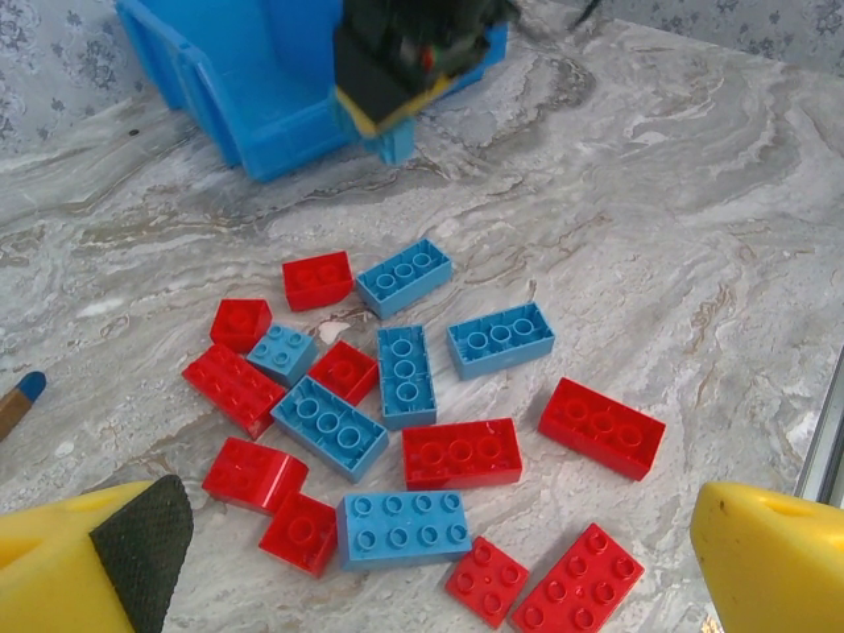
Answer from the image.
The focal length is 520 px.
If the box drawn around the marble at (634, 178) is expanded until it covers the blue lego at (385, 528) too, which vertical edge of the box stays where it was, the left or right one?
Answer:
right
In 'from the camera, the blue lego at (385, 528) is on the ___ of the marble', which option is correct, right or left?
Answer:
left
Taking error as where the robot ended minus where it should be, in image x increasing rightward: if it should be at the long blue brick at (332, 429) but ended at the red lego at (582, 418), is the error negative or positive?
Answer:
positive
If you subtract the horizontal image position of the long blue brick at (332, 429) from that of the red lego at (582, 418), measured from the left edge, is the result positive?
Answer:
yes
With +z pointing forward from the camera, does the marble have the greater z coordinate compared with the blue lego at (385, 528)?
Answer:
yes
